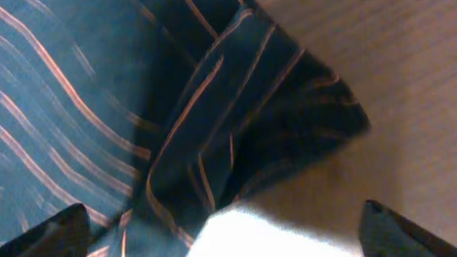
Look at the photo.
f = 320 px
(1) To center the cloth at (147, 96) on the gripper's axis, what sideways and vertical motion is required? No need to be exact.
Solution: In the tool frame, pointing the fingers straight at the cloth at (147, 96) calls for a shift of 31 millimeters to the left and 23 millimeters up.
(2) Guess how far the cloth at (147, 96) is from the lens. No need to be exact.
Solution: Its depth is about 131 millimeters.
